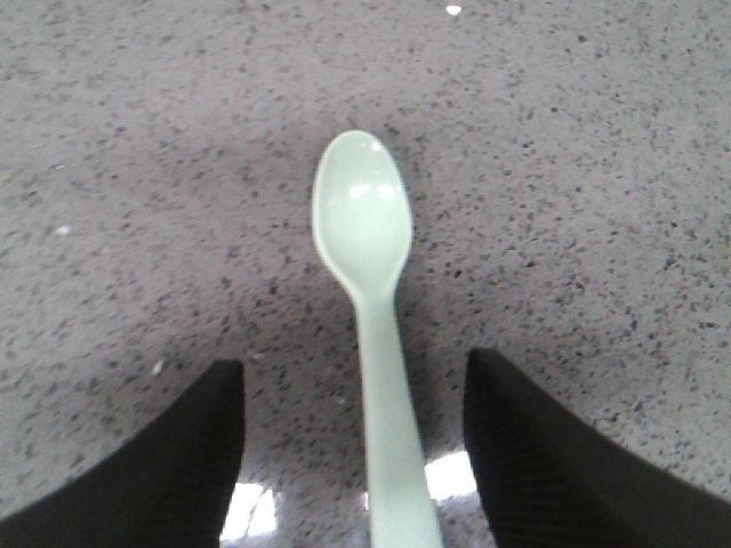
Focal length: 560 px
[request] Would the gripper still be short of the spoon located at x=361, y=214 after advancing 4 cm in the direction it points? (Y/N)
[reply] Y
